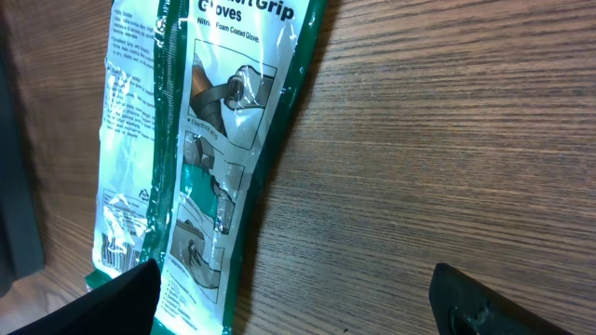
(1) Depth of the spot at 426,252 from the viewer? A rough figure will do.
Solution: 12 centimetres
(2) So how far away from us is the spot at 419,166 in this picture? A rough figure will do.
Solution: 12 centimetres
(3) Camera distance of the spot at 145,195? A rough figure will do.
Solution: 19 centimetres
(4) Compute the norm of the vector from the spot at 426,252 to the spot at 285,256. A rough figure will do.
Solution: 7 centimetres
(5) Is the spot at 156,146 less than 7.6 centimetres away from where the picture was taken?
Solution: No
